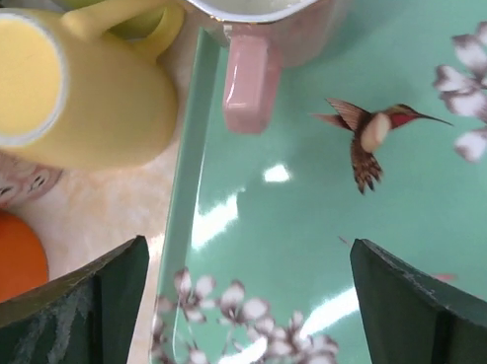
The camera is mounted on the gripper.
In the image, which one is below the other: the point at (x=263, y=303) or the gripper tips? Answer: The point at (x=263, y=303)
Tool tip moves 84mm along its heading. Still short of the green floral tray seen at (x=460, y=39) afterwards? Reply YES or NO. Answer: YES
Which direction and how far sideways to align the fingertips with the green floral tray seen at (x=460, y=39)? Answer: Right 12.4cm
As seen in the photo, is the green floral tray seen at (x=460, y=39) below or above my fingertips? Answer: Above
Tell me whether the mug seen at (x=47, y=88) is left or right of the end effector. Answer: Left
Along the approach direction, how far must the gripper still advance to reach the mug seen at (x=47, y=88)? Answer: ~5.5cm
